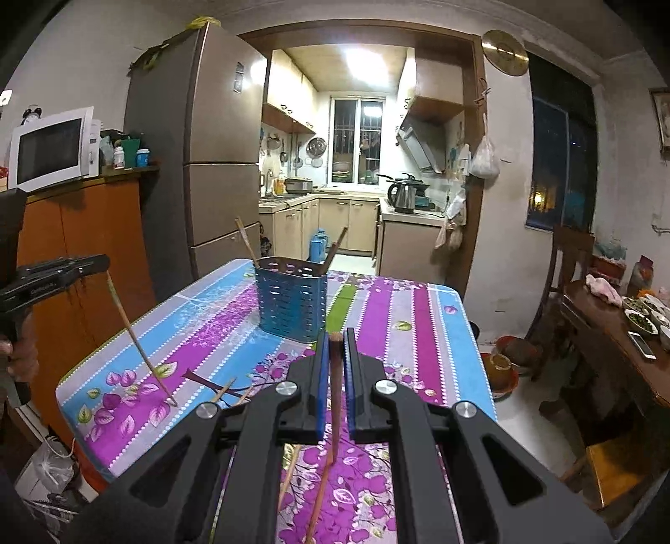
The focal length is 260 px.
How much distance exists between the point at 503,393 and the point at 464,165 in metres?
1.358

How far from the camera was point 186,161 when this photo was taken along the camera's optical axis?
83.3 cm

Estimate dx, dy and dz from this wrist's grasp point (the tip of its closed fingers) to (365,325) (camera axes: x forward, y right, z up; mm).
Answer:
(429, 62, -71)

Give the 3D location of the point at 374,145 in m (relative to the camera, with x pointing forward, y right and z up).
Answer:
(3.360, 0.555, 1.902)

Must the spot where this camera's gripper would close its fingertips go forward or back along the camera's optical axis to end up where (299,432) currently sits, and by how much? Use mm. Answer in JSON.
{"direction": "back", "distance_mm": 64}

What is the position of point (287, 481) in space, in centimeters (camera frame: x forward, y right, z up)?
(22.7, -5.9, -24.2)

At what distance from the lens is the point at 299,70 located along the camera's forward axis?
2.147 metres

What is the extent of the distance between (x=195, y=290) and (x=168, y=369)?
33.1 centimetres

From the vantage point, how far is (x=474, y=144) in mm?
1253

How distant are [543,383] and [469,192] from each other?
1.345m

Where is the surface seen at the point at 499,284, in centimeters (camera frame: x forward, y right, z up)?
(148.3, 109.5, -5.1)

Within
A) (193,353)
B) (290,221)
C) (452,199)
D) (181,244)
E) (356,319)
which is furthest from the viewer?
(290,221)

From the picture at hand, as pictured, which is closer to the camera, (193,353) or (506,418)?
(193,353)

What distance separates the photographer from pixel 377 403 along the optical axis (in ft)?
0.247

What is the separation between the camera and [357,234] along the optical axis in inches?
129.17

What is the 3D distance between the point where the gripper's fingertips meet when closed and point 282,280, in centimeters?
34.2

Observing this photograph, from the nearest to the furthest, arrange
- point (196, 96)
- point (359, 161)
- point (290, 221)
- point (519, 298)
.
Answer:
point (196, 96), point (519, 298), point (290, 221), point (359, 161)

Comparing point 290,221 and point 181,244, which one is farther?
point 290,221

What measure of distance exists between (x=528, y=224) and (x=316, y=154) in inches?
114.79

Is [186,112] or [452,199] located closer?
[186,112]

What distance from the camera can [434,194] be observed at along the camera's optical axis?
2359 mm

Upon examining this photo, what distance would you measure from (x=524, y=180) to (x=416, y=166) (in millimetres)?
2118

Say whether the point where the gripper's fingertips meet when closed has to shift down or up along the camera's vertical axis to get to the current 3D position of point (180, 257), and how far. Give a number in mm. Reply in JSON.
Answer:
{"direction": "up", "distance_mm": 123}

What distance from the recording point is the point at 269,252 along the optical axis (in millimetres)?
1936

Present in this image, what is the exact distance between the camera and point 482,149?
3.859 ft

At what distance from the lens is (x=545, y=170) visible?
1.196 meters

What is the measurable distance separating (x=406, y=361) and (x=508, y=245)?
1392mm
